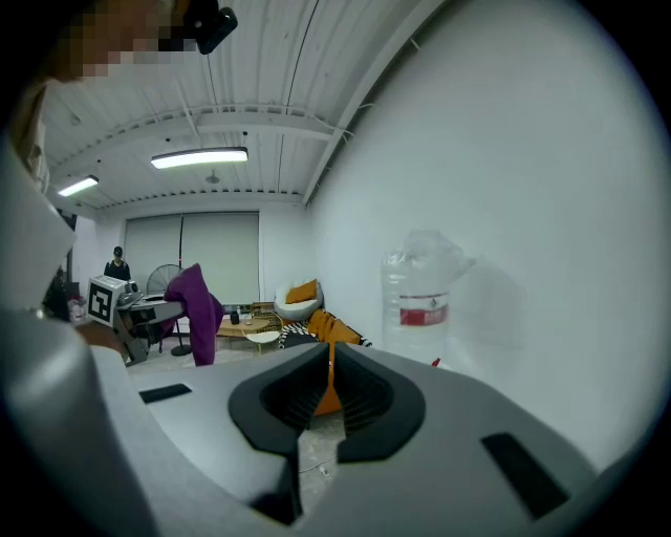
Depth ordering question: the spot at (430, 143) in front of the spot at (220, 256) relative to the camera? (yes/no) yes
Kindly provide the distance between the spot at (431, 140) and the spot at (386, 124). Measure in metres. Reply in plain English. The distance separating the spot at (431, 140) and the spot at (386, 124) is roughly 0.50 meters.
Depth to the spot at (364, 191), please. Measure in metres. Reply in plain English. The spot at (364, 191) sits 1.25 meters from the camera.
which one closer to camera, the spot at (431, 140) or the spot at (386, 124)? Reply in plain English. Looking at the spot at (431, 140) and the spot at (386, 124), the camera sits closer to the spot at (431, 140).
How much is the distance from the spot at (430, 143) to the spot at (220, 256)? Measure in metres. Reply in plain English. Straight-line distance, the spot at (430, 143) to the spot at (220, 256): 3.44 meters.
Estimate the distance between the camera and the spot at (257, 212). Measure in metres. Reply in plain English. Seen from the camera, the spot at (257, 212) lies at a depth of 2.86 meters.
